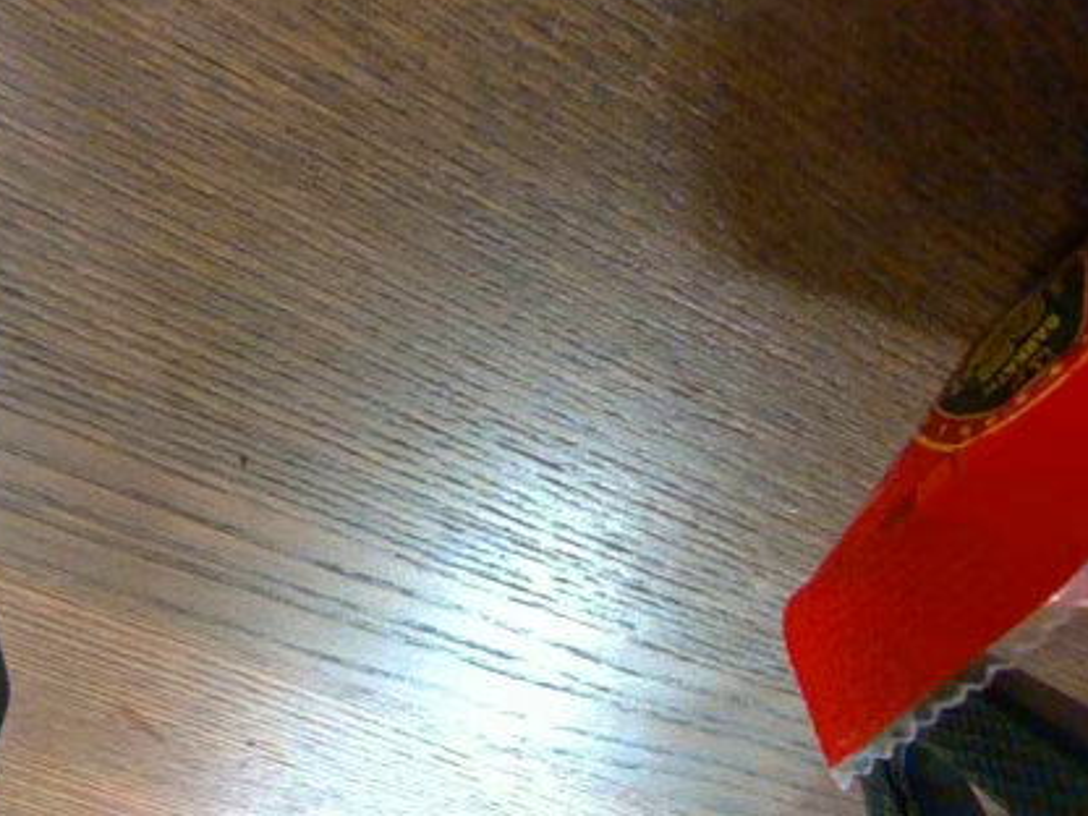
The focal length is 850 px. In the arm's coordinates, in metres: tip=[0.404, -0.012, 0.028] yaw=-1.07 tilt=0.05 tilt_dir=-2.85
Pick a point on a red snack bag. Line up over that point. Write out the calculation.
Red snack bag: pixel (1065, 498)
Going straight down, the gripper lands at: (422, 454)
Gap right in the picture ≈ 0.055 m
Gap up in the picture ≈ 0.030 m (measured in the arm's xy plane; from this camera angle, the point appears below the landing spot)
Picture right, in the arm's axes = (cos(yaw), sin(yaw)) = (cos(-1.07), sin(-1.07)) = (0.480, -0.877)
Picture up, in the arm's axes = (-sin(yaw), cos(yaw)) = (0.877, 0.480)
Move = gap right × picture right + gap up × picture up = 0.055 × (0.480, -0.877) + 0.030 × (0.877, 0.480) = (0.053, -0.034) m
Target = tip + move = (0.404, -0.012) + (0.053, -0.034) = (0.457, -0.046) m
Distance to move = √(0.053² + (-0.034)²) = 0.063 m
Lined up before moving (within 0.02 m)? 0.063 ≥ 0.02, so no
